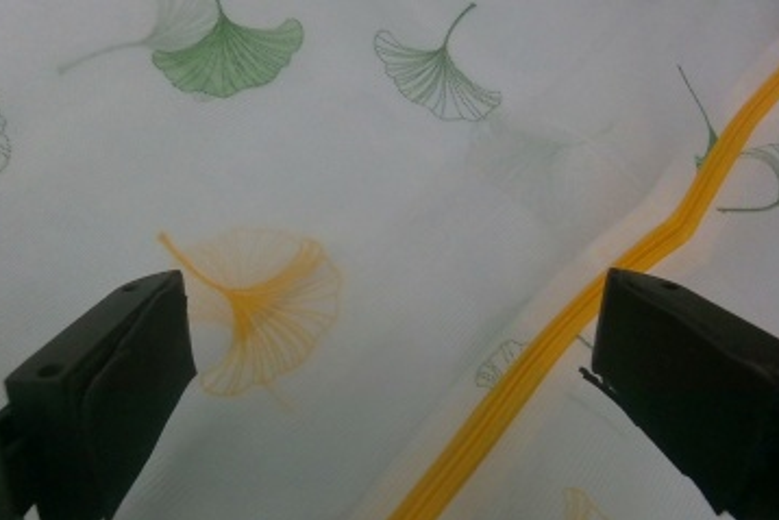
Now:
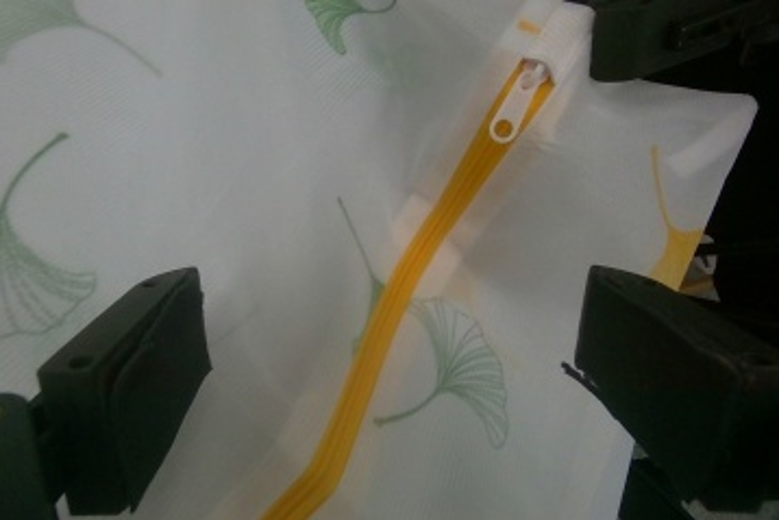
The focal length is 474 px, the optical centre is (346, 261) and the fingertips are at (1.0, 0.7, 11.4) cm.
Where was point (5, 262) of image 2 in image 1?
[451, 77]
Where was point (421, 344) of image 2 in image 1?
[762, 172]
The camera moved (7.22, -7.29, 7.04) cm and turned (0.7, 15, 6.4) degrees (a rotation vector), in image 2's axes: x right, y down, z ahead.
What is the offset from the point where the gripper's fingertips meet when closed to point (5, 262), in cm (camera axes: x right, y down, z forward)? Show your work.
Same point in image 1: (451, 77)
Lens distortion: small
Corrected for the turn = (451, 77) rotated by (-0.7, -15, -6.4) degrees = (305, 83)
Shift in x = 305 - 5 = 300 px
Pixels from centre = 305 - 346 = -41 px
Depth = (focal length * move right - pixels from centre * move ahead) / shift = (474 * 7.22 - (-41) * 7.04) / 300 = (3422.28 - (-288.64)) / 300 = 3710.92 / 300 = 12.4 cm
Right of the camera = (x - centre x) * depth / focal length = (5 - 346) * 12.4 / 474 = -8.9 cm
Down from the camera = (y - centre y) * depth / focal length = (262 - 261) * 12.4 / 474 = 0.0 cm
Offset = (right, down, depth) - fingertips = (-8.9, 0.0, 12.4) - (1.0, 0.7, 11.4) = (-9.9, -0.7, 1.0) cm
Would closing now pinch that exact spot? no
